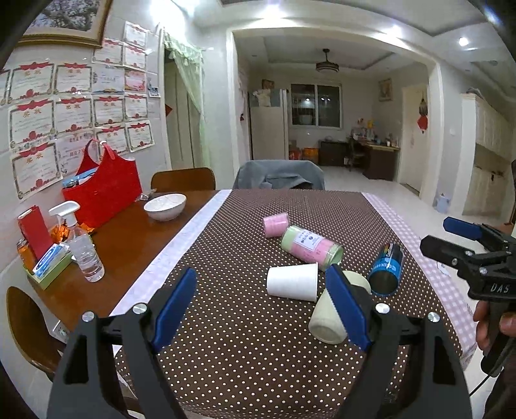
- Does sliding the brown dotted cloth at (242,355) across to the white bowl at (162,213) bring it closer to the camera or take it farther from the camera? Answer in JSON.
- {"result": "farther"}
- With the gripper camera view in mind, would the small pink cup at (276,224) be wider than 3 cm? Answer in JSON.
- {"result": true}
- To be placed on the brown dotted cloth at (242,355), does the small pink cup have to go down or up in the frame? Answer in JSON.
- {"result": "down"}
- In the wrist camera image, which vertical direction is the white bowl at (162,213) from the brown dotted cloth at (242,355)? Reply with down or up. Answer in JSON.
- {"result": "up"}
- Look at the white bowl at (162,213): is the brown dotted cloth at (242,355) to its left or its right in the photo? Answer in JSON.
- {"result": "right"}
